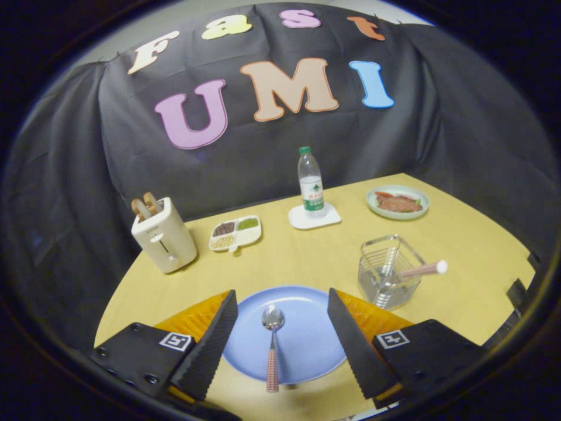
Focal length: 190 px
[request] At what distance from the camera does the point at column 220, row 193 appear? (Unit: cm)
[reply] 76.0 cm from the camera.
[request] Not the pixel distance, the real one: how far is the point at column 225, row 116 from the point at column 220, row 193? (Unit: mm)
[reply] roughly 357 mm
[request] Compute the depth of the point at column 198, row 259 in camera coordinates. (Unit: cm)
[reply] 47.1 cm.
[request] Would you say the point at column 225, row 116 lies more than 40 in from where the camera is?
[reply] no
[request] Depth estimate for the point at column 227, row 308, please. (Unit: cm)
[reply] Somewhere near 11.0 cm.
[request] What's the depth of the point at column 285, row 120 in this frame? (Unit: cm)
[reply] 65.0 cm.
